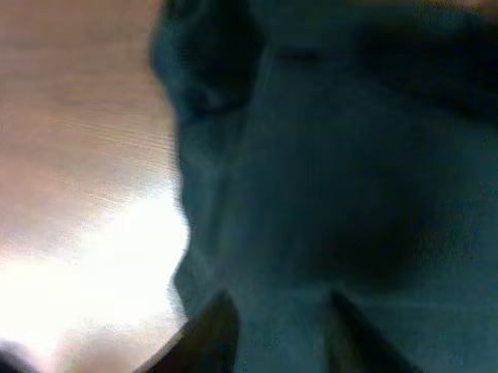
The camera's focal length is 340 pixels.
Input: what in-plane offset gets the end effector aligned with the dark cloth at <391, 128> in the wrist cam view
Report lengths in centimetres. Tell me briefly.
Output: 4.6 centimetres right and 3.6 centimetres up, then it's aligned.
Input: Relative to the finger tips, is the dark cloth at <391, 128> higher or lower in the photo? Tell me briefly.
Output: In the photo, the dark cloth at <391, 128> appears higher than the finger tips.
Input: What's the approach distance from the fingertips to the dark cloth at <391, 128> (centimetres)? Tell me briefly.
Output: Approximately 6.1 centimetres.
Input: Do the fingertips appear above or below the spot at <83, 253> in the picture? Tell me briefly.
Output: In the picture, the fingertips are below the spot at <83, 253>.
